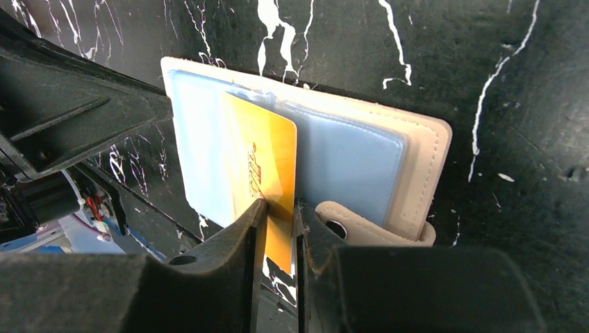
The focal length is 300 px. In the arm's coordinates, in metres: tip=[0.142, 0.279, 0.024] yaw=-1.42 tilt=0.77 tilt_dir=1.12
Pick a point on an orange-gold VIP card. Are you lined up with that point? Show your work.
Orange-gold VIP card: at (260, 141)
Going straight down, the gripper lands at: (279, 205)
Offset right in the picture ≈ -0.010 m
Offset up in the picture ≈ 0.031 m
Picture right, in the arm's axes = (cos(yaw), sin(yaw)) = (cos(-1.42), sin(-1.42)) = (0.150, -0.989)
Picture up, in the arm's axes = (-sin(yaw), cos(yaw)) = (0.989, 0.150)
Move = offset right × picture right + offset up × picture up = -0.010 × (0.150, -0.989) + 0.031 × (0.989, 0.150) = (0.029, 0.015) m
New position = tip + move = (0.142, 0.279) + (0.029, 0.015) = (0.171, 0.294) m
Length of the move = √(0.029² + 0.015²) = 0.033 m
Lined up (within 0.02 m)? 0.033 ≥ 0.02, so no
